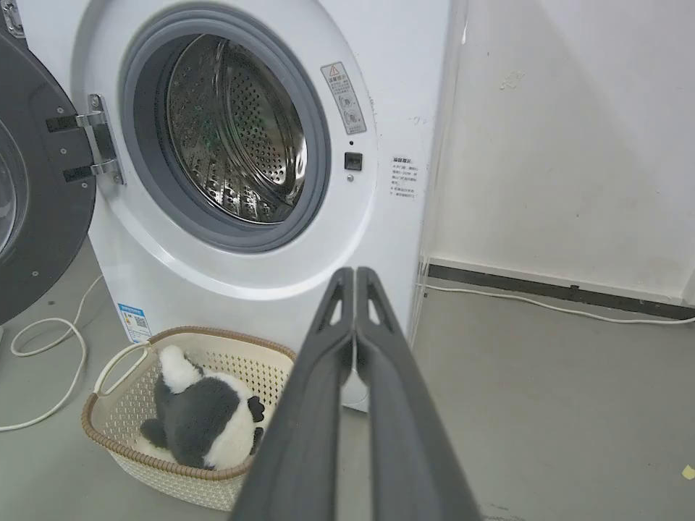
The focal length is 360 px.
the spot at pixel (x=179, y=268) distance from lens: 62.6 cm
the spot at pixel (x=135, y=223) distance from lens: 61.5 cm
the spot at pixel (x=462, y=229) distance from lens: 97.5 cm
the spot at pixel (x=83, y=296) distance from lens: 99.3 cm
the spot at pixel (x=209, y=435) distance from lens: 52.2 cm
the spot at pixel (x=448, y=34) distance from lens: 34.0 cm
